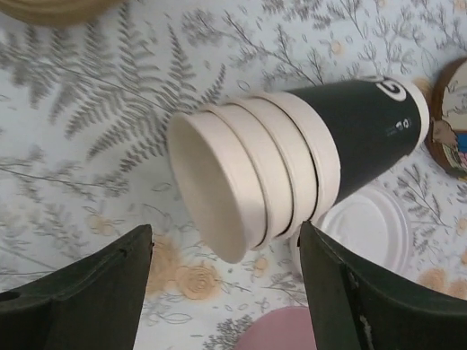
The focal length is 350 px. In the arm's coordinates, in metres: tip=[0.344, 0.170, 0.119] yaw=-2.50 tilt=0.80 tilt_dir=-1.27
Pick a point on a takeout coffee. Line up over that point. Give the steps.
Takeout coffee: pixel (262, 162)
Going straight down, the gripper lands at: (178, 197)
Error right in the picture ≈ 0.019 m
Error up in the picture ≈ 0.029 m
Picture right, in the arm's axes = (cos(yaw), sin(yaw)) = (cos(-2.50), sin(-2.50)) = (-0.801, -0.598)
Picture up, in the arm's axes = (-sin(yaw), cos(yaw)) = (0.598, -0.801)
Move = error right · picture right + error up · picture up = 0.019 · (-0.801, -0.598) + 0.029 · (0.598, -0.801) = (0.002, -0.035) m
New position = tip + move = (0.344, 0.170) + (0.002, -0.035) = (0.346, 0.135) m
Length of the move = √(0.002² + (-0.035)²) = 0.035 m
Lined up to begin with (within 0.02 m)? 0.035 ≥ 0.02, so no
